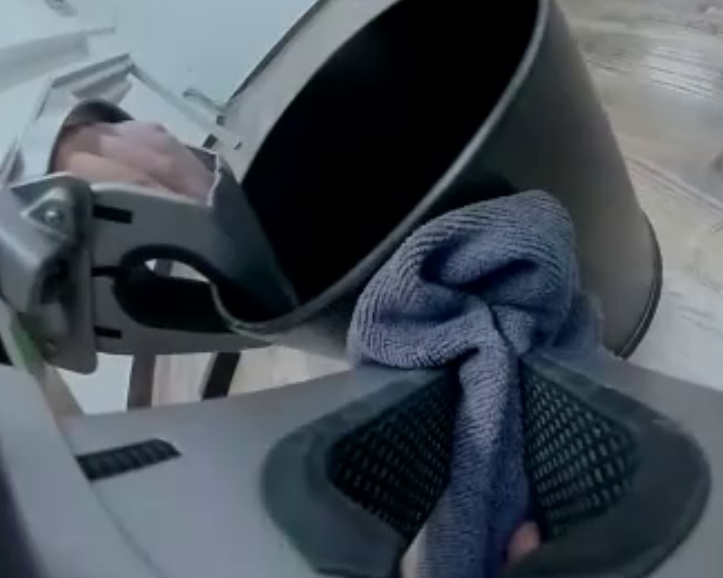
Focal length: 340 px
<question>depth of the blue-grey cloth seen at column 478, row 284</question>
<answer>10.6 cm</answer>
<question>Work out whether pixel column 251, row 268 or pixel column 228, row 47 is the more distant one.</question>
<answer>Pixel column 228, row 47</answer>
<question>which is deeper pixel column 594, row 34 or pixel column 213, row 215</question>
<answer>Pixel column 594, row 34</answer>
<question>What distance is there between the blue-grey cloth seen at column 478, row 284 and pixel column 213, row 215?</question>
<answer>11.8 cm</answer>
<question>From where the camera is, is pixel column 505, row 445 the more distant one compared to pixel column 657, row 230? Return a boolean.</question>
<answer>False</answer>
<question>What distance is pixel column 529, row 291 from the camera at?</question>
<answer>10.2 cm</answer>
